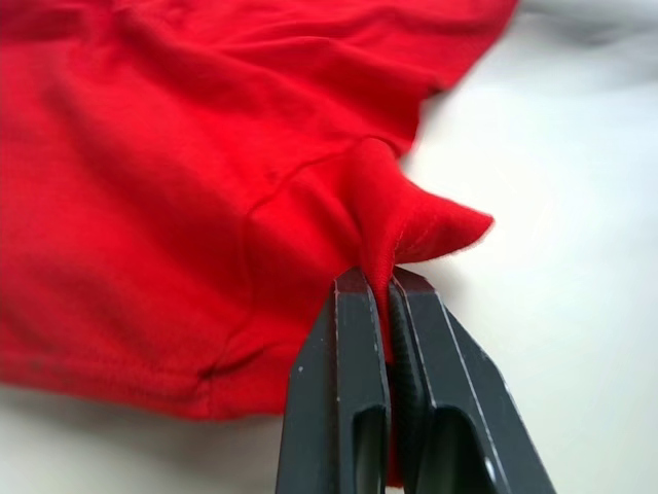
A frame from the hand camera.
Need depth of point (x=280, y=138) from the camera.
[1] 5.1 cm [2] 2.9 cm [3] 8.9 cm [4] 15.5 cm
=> [4] 15.5 cm
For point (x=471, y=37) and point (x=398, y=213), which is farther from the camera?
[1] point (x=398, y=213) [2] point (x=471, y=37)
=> [2] point (x=471, y=37)
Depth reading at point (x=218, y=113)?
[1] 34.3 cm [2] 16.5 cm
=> [2] 16.5 cm
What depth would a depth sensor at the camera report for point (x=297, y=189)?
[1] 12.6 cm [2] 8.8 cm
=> [1] 12.6 cm
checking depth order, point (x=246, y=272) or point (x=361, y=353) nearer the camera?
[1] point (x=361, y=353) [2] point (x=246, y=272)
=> [1] point (x=361, y=353)
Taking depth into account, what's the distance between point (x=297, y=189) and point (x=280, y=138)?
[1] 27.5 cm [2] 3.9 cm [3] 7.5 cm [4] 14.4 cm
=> [2] 3.9 cm
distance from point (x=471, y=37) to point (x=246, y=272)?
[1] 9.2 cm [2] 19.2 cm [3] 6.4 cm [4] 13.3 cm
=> [2] 19.2 cm
